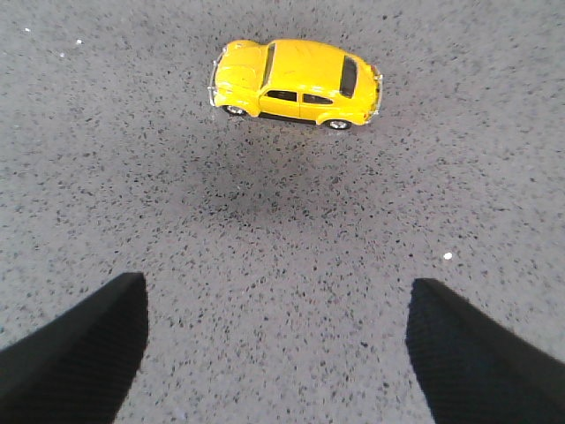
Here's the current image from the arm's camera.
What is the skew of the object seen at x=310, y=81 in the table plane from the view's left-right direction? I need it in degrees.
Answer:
12 deg.
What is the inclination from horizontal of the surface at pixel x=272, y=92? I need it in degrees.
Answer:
74 deg.
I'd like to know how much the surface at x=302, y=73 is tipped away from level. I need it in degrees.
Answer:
4 deg.
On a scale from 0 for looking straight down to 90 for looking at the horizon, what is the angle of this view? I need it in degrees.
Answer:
13 deg.
